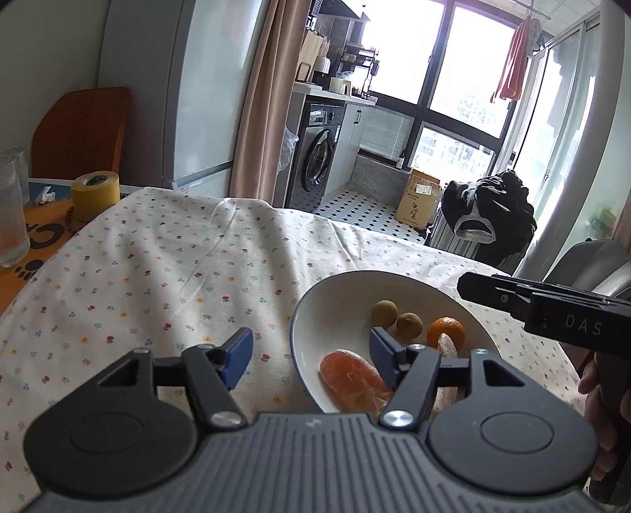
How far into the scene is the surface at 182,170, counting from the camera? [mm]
The depth is 858 mm.
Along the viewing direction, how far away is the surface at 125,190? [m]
0.424 m, roughly.
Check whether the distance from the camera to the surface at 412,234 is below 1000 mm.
nope
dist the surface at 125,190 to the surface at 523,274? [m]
About 1.464 m, straight-line.
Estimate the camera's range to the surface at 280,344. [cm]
Looks like 24.8 cm.
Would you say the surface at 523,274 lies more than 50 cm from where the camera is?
yep
